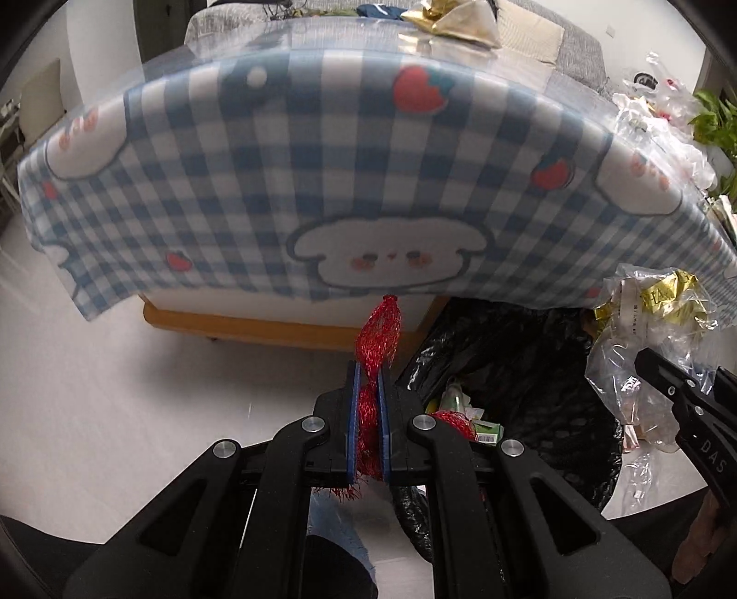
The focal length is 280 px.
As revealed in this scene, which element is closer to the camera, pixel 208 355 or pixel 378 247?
pixel 378 247

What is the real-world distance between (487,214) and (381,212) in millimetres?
60

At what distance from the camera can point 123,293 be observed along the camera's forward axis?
20.9cm

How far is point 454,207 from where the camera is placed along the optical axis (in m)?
0.139

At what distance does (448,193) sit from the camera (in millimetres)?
131

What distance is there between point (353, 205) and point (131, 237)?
16.9cm

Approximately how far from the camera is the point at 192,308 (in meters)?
0.325

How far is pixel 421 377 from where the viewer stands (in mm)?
227

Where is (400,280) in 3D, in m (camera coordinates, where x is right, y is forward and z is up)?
(0.025, 0.201, 0.016)

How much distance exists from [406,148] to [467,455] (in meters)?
0.117

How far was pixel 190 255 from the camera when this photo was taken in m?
0.174

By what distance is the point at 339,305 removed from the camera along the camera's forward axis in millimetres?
301

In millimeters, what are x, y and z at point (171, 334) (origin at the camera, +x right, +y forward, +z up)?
(-403, 485, -65)

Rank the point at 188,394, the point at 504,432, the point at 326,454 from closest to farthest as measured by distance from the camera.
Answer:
1. the point at 326,454
2. the point at 504,432
3. the point at 188,394

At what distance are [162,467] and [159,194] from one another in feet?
1.660

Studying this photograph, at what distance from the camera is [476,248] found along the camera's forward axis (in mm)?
169

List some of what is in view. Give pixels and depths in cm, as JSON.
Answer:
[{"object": "counter", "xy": [321, 152], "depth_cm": 11.3}]

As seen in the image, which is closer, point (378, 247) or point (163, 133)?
point (163, 133)
